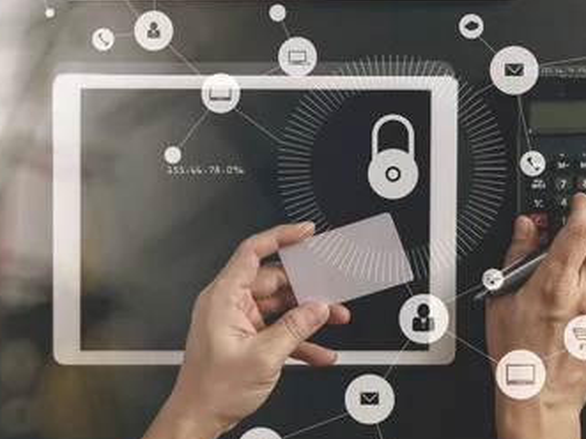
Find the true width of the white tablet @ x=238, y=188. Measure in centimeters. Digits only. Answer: 26.1
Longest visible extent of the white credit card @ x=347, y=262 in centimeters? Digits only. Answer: 7.8
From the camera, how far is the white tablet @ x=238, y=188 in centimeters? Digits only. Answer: 79.6
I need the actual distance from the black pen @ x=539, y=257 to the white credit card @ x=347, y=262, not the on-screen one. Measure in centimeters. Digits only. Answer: 12.4
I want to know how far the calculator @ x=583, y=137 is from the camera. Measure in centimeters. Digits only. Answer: 78.1
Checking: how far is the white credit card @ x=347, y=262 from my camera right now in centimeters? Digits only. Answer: 79.6
